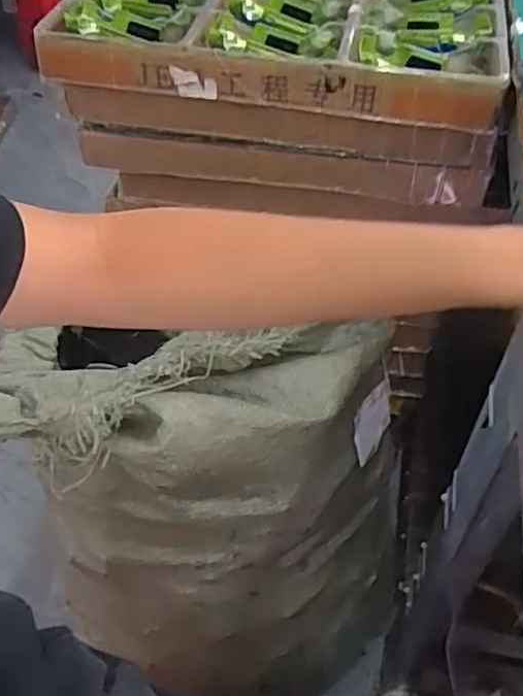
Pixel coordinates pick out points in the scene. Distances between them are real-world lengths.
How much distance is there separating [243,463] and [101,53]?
1.359 ft

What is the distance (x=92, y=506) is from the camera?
670 mm

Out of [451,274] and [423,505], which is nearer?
[451,274]

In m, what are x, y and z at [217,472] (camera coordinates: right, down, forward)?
(-0.041, 0.115, 0.591)

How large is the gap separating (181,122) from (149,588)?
1.635ft

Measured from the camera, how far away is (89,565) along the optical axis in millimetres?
690

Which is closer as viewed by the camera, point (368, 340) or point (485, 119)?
point (485, 119)

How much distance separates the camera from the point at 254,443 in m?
0.59

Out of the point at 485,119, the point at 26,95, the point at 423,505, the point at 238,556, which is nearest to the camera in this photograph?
the point at 485,119

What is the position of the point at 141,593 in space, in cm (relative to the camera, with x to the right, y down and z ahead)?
(-13.1, 26.9, 70.1)

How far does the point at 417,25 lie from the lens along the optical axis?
693mm

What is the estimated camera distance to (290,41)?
65.8cm

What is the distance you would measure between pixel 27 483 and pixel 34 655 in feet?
2.67

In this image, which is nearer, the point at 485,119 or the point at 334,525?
the point at 485,119

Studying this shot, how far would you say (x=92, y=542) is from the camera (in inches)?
26.80

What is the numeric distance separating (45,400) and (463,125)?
18.25 inches

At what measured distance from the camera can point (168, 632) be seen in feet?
2.36

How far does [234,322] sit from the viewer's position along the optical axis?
13.44 inches

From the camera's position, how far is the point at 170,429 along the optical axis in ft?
1.84

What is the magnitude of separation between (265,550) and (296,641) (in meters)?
0.15

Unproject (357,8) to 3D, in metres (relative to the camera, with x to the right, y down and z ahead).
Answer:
(0.099, -0.350, 0.676)

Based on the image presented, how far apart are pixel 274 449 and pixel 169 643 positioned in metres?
0.29

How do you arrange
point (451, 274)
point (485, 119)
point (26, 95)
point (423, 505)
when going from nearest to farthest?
point (451, 274)
point (485, 119)
point (423, 505)
point (26, 95)
